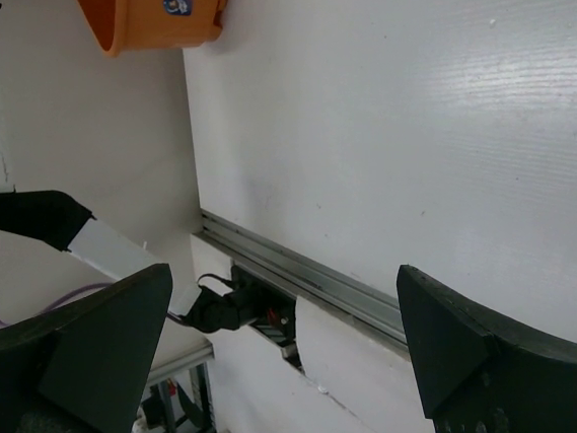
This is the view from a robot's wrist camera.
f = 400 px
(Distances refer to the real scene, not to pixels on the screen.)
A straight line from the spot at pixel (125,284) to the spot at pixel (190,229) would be 81.3 cm long.
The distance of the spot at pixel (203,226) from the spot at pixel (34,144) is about 35.6 cm.
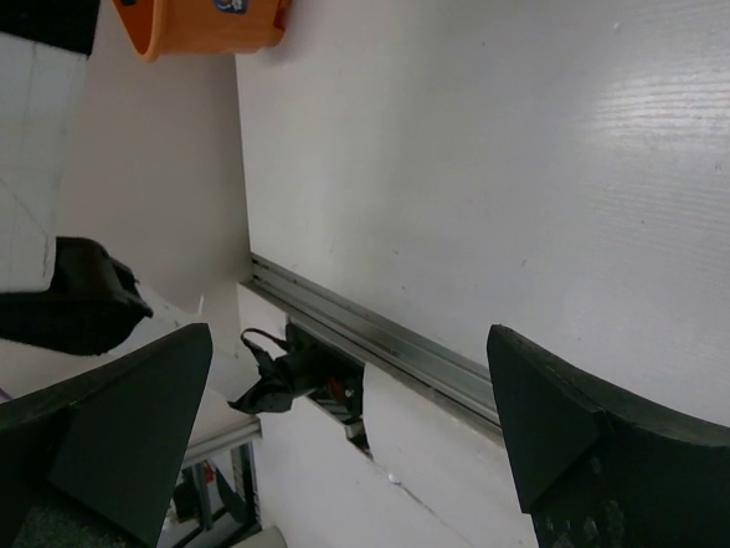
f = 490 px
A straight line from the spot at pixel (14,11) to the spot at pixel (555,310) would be 39.3 cm long.
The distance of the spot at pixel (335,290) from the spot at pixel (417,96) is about 28.1 cm.
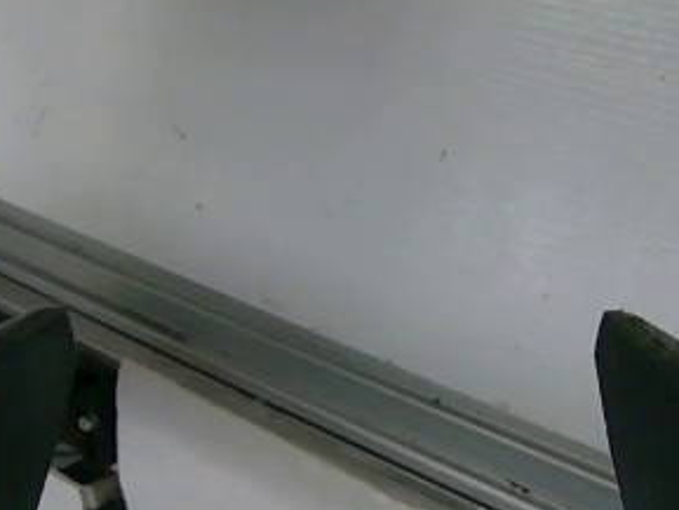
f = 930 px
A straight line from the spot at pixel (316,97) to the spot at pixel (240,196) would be 7.7 cm long.
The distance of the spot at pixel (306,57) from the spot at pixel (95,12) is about 15.2 cm.
